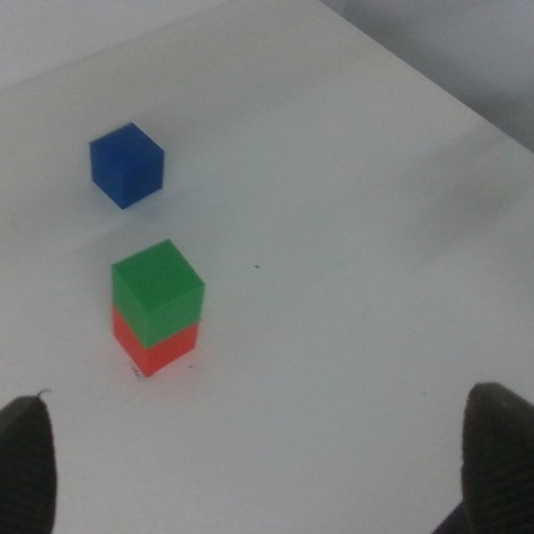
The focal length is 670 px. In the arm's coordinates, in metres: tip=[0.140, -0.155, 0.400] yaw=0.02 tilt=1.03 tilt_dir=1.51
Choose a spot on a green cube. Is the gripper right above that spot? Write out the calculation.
Green cube: at (157, 284)
Going straight down, the gripper lands: below the picture
Error right in the picture ≈ -0.024 m
Error up in the picture ≈ 0.235 m
Picture right, in the arm's axes = (cos(yaw), sin(yaw)) = (cos(0.02), sin(0.02)) = (1.000, 0.020)
Picture up, in the arm's axes = (-sin(yaw), cos(yaw)) = (-0.020, 1.000)
Move = error right × picture right + error up × picture up = -0.024 × (1.000, 0.020) + 0.235 × (-0.020, 1.000) = (-0.029, 0.235) m
Target = tip + move = (0.140, -0.155) + (-0.029, 0.235) = (0.111, 0.080) m
Length of the move = √((-0.029)² + 0.235²) = 0.237 m
Lined up (within 0.02 m)? 0.237 ≥ 0.02, so no
